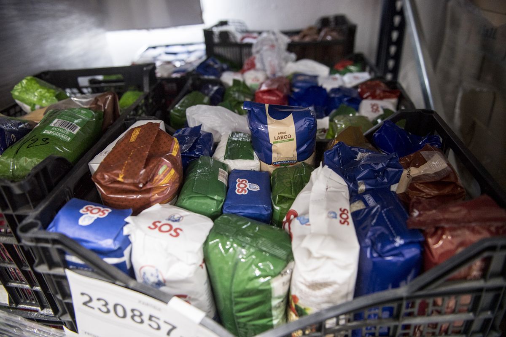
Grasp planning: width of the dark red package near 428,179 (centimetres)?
around 8.8 cm
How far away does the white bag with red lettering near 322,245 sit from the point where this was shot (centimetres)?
around 52.5 cm
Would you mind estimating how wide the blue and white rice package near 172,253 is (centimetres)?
around 11.2 cm
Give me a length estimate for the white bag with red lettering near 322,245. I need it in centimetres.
around 17.3 cm
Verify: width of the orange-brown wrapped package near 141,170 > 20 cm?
no
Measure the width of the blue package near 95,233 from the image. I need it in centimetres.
around 11.2 cm
